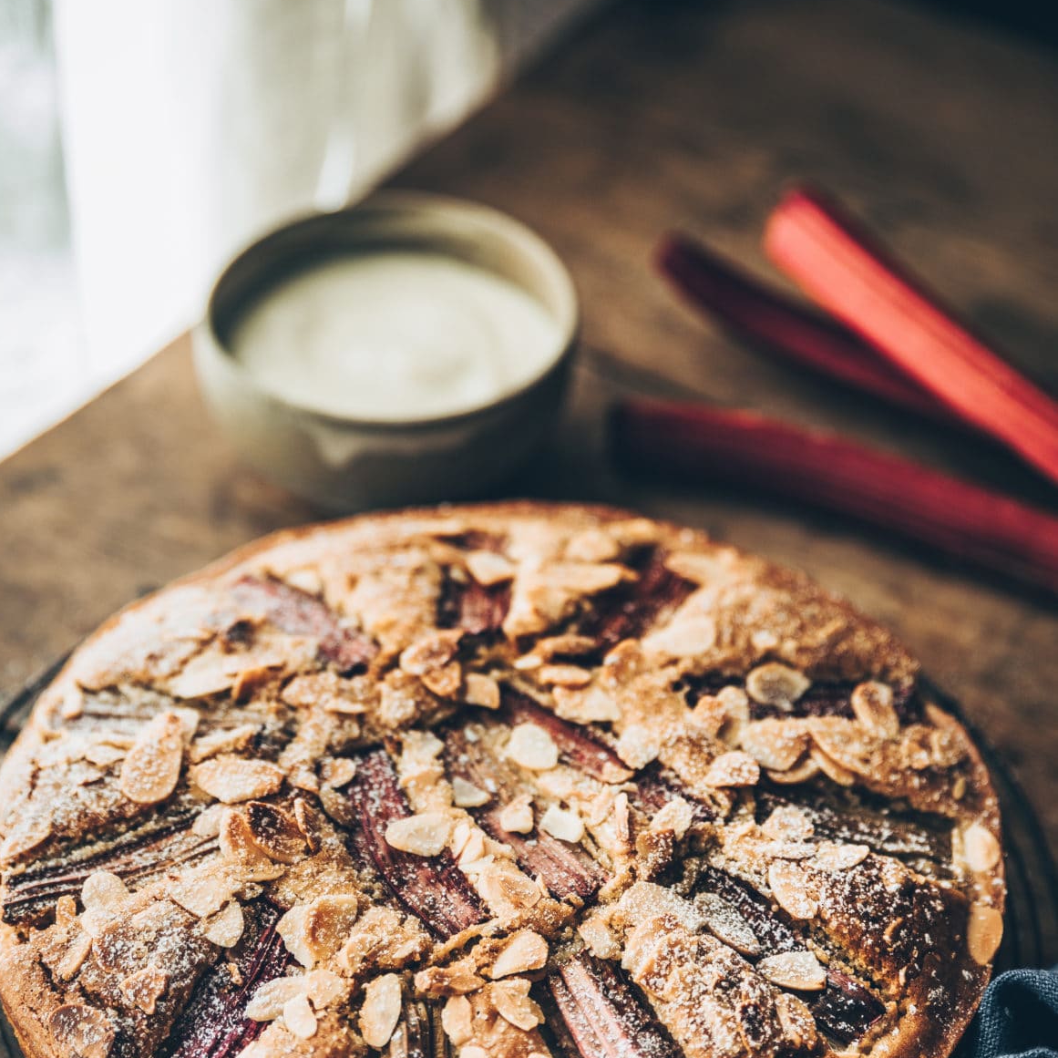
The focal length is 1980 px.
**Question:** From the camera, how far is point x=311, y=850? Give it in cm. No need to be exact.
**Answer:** 48 cm

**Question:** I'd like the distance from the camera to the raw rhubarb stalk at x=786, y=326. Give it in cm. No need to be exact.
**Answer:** 67 cm

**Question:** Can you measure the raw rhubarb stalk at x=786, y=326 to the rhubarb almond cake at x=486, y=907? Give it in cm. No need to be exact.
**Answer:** 29 cm

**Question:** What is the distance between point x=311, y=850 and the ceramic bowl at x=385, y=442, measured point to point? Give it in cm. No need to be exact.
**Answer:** 15 cm

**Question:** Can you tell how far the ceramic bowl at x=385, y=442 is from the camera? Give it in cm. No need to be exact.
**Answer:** 57 cm

